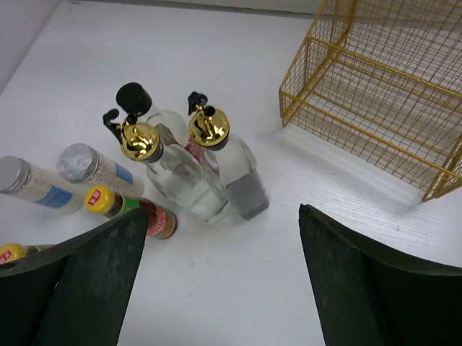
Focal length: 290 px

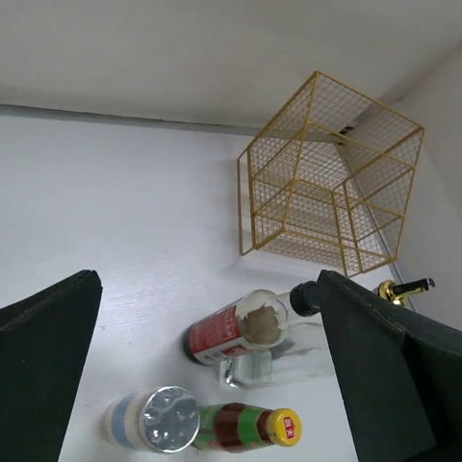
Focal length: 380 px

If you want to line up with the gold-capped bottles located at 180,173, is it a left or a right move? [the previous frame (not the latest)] left
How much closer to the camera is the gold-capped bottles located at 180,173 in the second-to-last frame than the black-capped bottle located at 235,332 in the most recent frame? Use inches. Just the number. 4.0
